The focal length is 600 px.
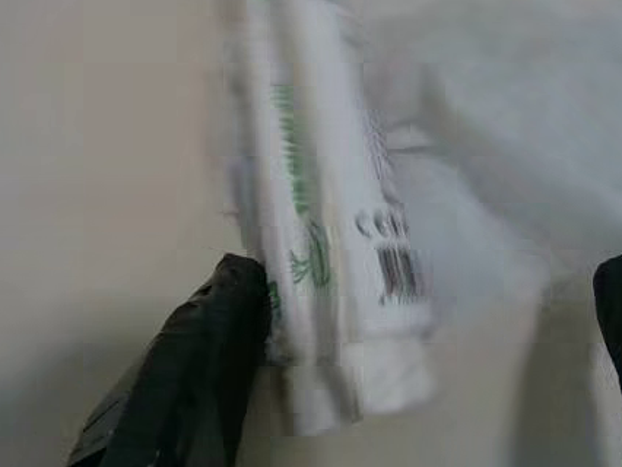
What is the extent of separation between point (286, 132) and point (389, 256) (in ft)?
0.092

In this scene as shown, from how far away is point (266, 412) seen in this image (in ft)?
0.347

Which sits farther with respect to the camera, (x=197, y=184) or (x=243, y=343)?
(x=197, y=184)

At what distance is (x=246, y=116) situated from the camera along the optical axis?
0.123 m

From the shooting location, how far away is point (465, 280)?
0.108 metres

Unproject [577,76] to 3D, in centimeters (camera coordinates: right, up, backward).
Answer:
(5.6, 3.3, -11.9)

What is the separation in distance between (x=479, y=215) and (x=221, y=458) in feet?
0.209

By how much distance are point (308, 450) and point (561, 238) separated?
0.060 m

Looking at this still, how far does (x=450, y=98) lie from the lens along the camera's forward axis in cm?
11.6

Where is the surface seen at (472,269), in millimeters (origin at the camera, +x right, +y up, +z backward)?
(30, -7, -109)

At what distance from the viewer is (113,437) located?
0.222ft

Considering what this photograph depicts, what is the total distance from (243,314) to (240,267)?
0.012 m

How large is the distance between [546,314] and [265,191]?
5.6cm

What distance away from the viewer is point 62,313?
0.108 meters

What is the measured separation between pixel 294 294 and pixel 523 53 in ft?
0.232

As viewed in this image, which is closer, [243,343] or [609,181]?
[243,343]

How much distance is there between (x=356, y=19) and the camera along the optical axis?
12.8 centimetres

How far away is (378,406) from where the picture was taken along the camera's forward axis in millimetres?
89

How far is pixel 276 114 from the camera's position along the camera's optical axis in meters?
0.105

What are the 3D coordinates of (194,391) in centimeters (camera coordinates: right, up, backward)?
(-1.3, -1.9, -7.2)
